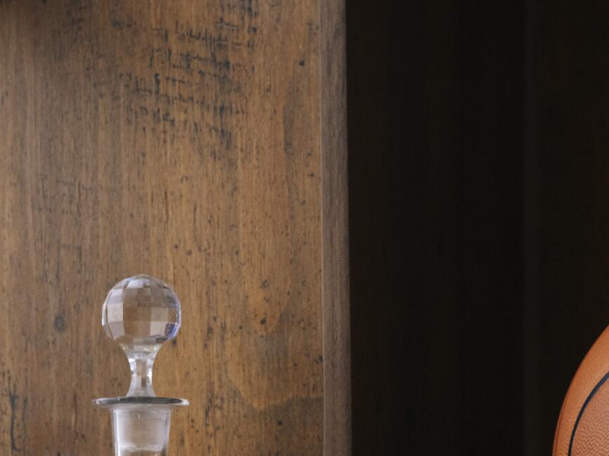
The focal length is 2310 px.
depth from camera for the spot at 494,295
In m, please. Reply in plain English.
1.63 metres from the camera.

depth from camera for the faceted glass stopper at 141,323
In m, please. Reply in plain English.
1.32 metres from the camera.

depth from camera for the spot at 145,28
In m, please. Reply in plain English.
1.43 metres from the camera.

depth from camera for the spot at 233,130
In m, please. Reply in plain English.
1.40 metres from the camera.

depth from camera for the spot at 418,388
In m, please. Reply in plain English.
1.48 metres from the camera.

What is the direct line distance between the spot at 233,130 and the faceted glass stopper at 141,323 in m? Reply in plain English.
Best guess: 0.16 metres.

